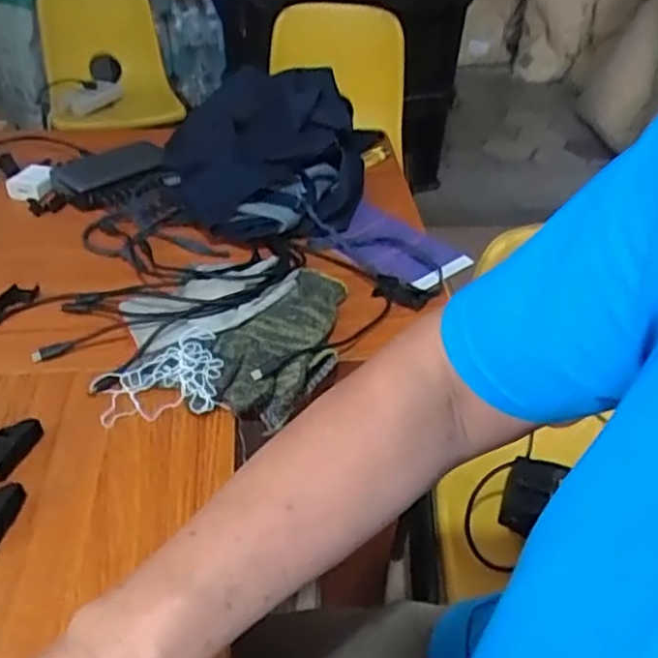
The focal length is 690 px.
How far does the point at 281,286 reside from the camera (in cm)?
62.1

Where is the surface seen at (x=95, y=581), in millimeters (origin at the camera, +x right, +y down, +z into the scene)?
(-140, 151, 413)

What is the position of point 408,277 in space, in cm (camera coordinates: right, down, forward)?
(7.8, -5.1, 67.7)

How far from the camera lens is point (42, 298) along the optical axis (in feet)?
2.06

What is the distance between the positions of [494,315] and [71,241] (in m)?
0.53

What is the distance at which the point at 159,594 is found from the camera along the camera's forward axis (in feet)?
0.96

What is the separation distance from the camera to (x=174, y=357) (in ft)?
1.79

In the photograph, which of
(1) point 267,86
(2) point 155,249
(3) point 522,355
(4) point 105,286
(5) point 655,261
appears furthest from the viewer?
(1) point 267,86

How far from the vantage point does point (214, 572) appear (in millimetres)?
301

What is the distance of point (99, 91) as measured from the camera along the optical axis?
213.7cm

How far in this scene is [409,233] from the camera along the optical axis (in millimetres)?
750

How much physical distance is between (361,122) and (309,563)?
5.574 feet

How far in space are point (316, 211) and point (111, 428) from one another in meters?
0.34

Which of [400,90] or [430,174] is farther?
[430,174]

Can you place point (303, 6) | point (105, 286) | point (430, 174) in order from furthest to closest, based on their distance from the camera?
1. point (430, 174)
2. point (303, 6)
3. point (105, 286)

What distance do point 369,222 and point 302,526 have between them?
1.618 ft

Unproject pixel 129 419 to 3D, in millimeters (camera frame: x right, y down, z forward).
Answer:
(-148, 67, 512)

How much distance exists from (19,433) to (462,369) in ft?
1.02

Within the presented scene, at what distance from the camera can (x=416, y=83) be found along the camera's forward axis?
2050 millimetres

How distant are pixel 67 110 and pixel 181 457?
1666 mm

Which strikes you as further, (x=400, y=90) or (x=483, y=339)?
(x=400, y=90)

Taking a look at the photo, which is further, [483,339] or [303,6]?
[303,6]

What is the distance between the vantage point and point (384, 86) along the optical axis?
1.89 m
